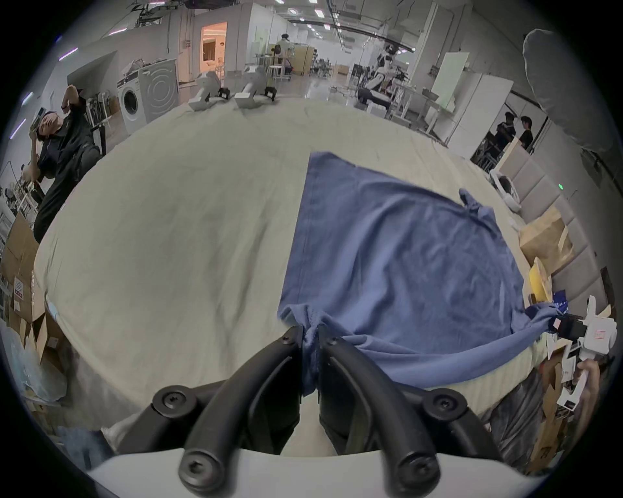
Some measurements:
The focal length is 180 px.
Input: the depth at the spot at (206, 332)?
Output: That's 6.5 inches.
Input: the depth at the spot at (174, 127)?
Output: That's 16.6 inches.
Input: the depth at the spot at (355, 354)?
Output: That's 3.0 inches.
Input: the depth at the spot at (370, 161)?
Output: That's 16.7 inches.
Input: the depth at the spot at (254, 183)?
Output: That's 11.8 inches.
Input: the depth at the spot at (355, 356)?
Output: That's 2.9 inches.
